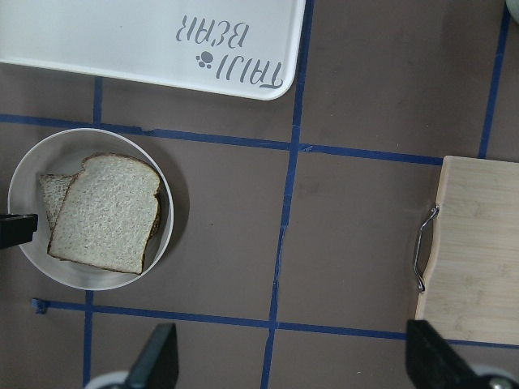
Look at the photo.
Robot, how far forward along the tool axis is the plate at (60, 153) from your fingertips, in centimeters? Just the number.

30.7

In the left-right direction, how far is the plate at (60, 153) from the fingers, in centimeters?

25.7 left

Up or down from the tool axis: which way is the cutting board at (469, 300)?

down

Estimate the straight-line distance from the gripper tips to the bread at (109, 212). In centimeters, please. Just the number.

32.8

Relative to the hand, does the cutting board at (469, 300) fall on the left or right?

right

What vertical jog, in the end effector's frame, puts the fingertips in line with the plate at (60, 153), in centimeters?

7.4 up

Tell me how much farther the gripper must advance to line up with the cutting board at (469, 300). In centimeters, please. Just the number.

31.3

